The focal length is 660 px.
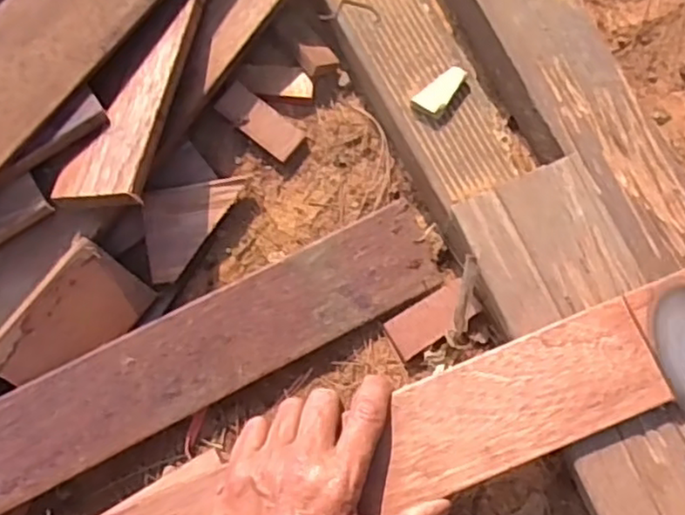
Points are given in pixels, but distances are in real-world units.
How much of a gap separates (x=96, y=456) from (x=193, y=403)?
0.223 feet

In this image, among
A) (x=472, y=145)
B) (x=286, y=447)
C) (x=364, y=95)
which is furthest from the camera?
(x=364, y=95)

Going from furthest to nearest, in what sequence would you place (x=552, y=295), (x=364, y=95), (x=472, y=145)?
(x=364, y=95) → (x=472, y=145) → (x=552, y=295)

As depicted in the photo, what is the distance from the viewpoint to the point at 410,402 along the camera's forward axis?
38.7cm

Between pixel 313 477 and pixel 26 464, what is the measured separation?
19.1 centimetres

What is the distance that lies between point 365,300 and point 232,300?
3.57 inches

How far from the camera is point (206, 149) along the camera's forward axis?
491 mm

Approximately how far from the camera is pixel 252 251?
478 mm

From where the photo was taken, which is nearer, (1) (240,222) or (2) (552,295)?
(2) (552,295)

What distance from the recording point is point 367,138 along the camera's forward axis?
1.617 feet

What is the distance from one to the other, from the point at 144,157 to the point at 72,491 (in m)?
0.226

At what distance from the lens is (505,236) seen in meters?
0.416

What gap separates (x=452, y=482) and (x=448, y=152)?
214 mm

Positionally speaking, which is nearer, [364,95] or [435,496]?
[435,496]

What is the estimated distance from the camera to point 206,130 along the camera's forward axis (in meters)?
0.492

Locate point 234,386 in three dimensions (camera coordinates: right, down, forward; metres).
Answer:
(-0.072, 0.086, 0.439)

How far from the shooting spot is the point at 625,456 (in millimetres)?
382

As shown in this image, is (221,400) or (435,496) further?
(221,400)

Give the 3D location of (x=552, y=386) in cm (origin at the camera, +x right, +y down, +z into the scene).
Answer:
(12.3, 7.5, 38.4)

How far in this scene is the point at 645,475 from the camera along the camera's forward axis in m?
0.379

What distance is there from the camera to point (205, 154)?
0.490 meters

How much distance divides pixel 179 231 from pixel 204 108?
90 millimetres

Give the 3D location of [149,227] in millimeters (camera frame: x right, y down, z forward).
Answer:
(-133, -21, 454)
